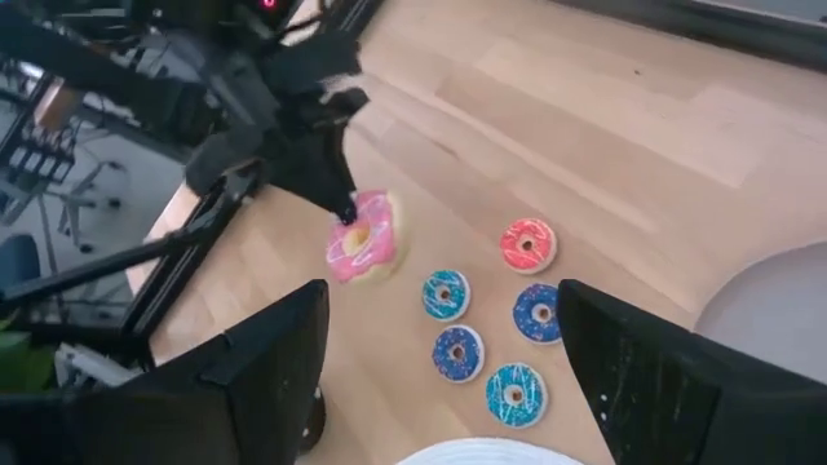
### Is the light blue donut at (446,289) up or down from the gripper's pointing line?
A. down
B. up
A. down

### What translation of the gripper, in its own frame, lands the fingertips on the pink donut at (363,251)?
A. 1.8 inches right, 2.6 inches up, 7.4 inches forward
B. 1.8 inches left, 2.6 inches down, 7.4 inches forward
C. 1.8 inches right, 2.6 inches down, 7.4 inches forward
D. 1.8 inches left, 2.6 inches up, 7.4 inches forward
B. 1.8 inches left, 2.6 inches down, 7.4 inches forward

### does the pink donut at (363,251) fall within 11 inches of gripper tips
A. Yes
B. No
A. Yes

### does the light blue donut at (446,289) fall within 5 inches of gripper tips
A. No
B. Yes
A. No

